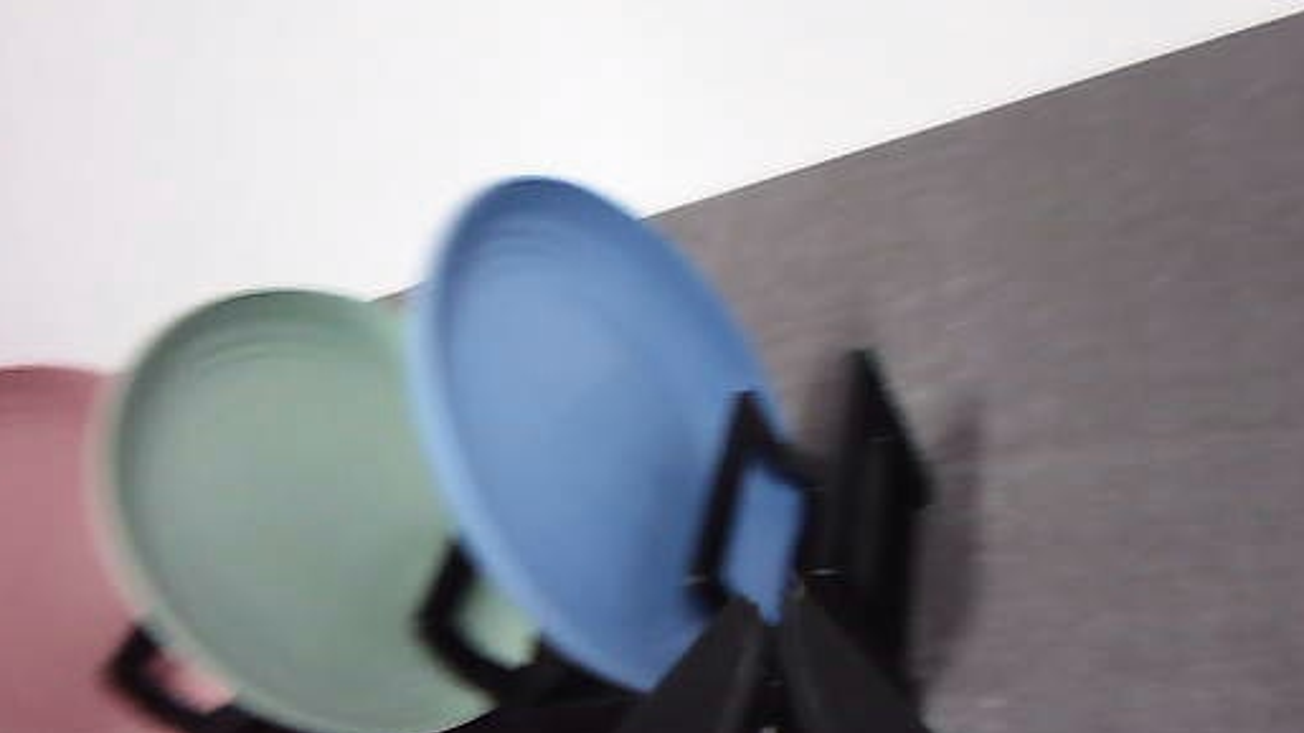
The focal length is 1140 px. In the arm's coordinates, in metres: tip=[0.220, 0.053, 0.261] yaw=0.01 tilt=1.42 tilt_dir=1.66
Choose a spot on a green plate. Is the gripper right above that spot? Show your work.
Green plate: at (277, 526)
Spot straight below the gripper: below the image
Offset right in the image ~ -0.261 m
Offset up in the image ~ 0.264 m
Image right, in the arm's axes = (cos(yaw), sin(yaw)) = (cos(0.01), sin(0.01)) = (1.000, 0.010)
Image up, in the arm's axes = (-sin(yaw), cos(yaw)) = (-0.010, 1.000)
Move = offset right * image right + offset up * image up = -0.261 * (1.000, 0.010) + 0.264 * (-0.010, 1.000) = (-0.264, 0.261) m
Goal = tip + move = (0.220, 0.053) + (-0.264, 0.261) = (-0.044, 0.314) m
Distance to move = sqrt((-0.264)**2 + 0.261**2) = 0.371 m
Lined up (within 0.02 m)? 0.371 >= 0.02, so no
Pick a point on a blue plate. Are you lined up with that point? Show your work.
Blue plate: at (582, 363)
Spot straight below the gripper: below the image
Offset right in the image ~ -0.125 m
Offset up in the image ~ 0.285 m
Image right, in the arm's axes = (cos(yaw), sin(yaw)) = (cos(0.01), sin(0.01)) = (1.000, 0.010)
Image up, in the arm's axes = (-sin(yaw), cos(yaw)) = (-0.010, 1.000)
Move = offset right * image right + offset up * image up = -0.125 * (1.000, 0.010) + 0.285 * (-0.010, 1.000) = (-0.128, 0.284) m
Goal = tip + move = (0.220, 0.053) + (-0.128, 0.284) = (0.092, 0.337) m
Distance to move = sqrt((-0.128)**2 + 0.284**2) = 0.312 m
Lined up (within 0.02 m)? 0.312 >= 0.02, so no
